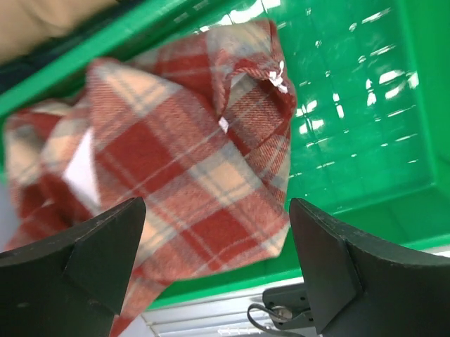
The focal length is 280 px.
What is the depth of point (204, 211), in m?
0.22
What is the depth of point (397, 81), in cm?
21.7
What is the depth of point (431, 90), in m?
0.21
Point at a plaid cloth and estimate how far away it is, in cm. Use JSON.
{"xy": [209, 180], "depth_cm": 20.6}
